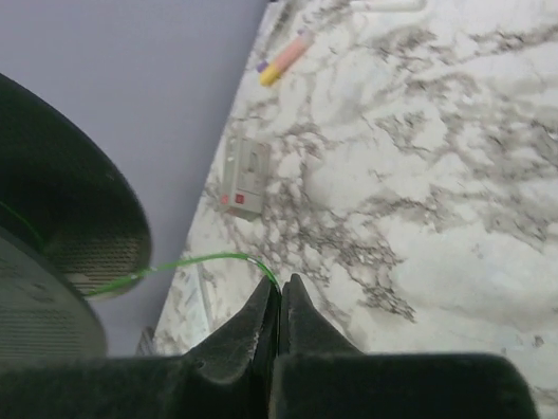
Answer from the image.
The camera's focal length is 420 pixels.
[request] Figure out the depth difference between point x=108, y=332 and the closer point x=373, y=133
(A) 31.0 cm
(B) 43.4 cm
[reply] (B)
[request] Is point x=389, y=158 more than 80 cm from where the picture was taken?
(A) No
(B) Yes
[reply] (A)
[request] What's the distance to point x=225, y=76 from the camera position?
(A) 157.6 cm
(B) 82.7 cm
[reply] (B)
[request] Quick one: depth of point x=266, y=72?
(A) 35.2 cm
(B) 67.3 cm
[reply] (B)
[request] In this picture, how far from the camera is point x=297, y=376?
(A) 11.2 cm
(B) 3.2 cm
(C) 6.0 cm
(D) 1.7 cm
[reply] (B)
[request] Give an estimate of the distance between point x=373, y=133 and point x=266, y=72.
(A) 54.8 cm
(B) 28.4 cm
[reply] (B)
